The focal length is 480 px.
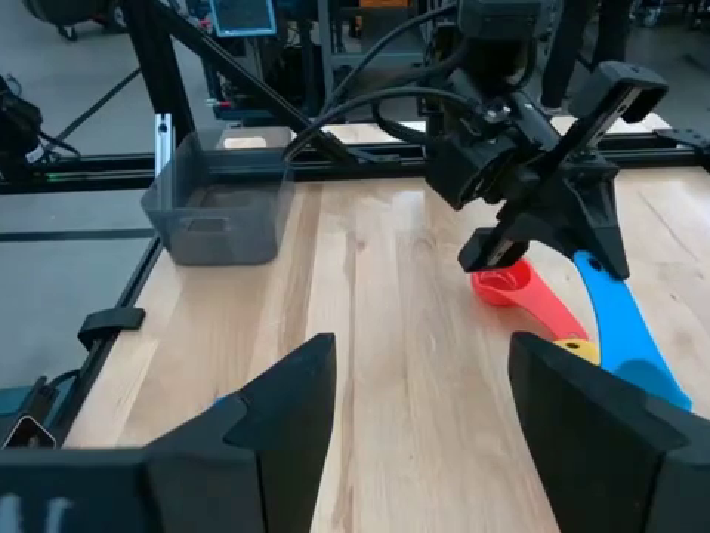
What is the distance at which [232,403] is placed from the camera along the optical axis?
71 mm

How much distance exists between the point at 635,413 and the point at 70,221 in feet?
8.595

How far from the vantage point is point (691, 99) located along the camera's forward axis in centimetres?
281.0

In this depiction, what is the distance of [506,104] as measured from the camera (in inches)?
12.93

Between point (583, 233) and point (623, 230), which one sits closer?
point (583, 233)

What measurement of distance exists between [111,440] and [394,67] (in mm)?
2986

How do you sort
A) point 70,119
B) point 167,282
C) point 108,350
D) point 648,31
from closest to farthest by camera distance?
point 108,350 → point 167,282 → point 70,119 → point 648,31

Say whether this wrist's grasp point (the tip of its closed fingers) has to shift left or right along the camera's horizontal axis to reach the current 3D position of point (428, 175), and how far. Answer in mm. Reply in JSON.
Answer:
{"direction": "right", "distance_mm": 35}

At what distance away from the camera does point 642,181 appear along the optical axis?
2.035 feet

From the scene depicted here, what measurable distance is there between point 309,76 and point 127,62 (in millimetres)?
2208

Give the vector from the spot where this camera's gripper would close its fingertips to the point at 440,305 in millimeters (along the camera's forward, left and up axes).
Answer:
(362, -69, -20)

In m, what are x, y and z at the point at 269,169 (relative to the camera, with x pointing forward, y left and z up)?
(0.654, 0.115, 0.131)

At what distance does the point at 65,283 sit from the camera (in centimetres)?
193.1

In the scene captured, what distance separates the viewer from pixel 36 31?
14.267 feet

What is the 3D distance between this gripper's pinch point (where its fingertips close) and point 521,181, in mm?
246

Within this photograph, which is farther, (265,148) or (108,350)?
(265,148)

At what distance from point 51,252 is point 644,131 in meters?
2.238

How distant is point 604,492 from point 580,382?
16mm

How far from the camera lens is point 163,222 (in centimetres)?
50.6

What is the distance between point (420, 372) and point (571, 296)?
18.0cm

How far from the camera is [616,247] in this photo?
0.294 meters

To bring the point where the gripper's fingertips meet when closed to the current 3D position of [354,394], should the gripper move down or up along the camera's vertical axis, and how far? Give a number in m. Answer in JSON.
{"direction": "down", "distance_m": 0.088}

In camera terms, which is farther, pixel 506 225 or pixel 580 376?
pixel 506 225

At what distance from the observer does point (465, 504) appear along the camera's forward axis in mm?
322

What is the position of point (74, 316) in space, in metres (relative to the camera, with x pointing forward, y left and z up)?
(1.779, 1.024, -0.181)

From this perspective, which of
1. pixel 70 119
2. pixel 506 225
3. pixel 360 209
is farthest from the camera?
pixel 70 119

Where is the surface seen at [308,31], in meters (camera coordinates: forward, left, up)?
(2.557, 0.246, 1.251)
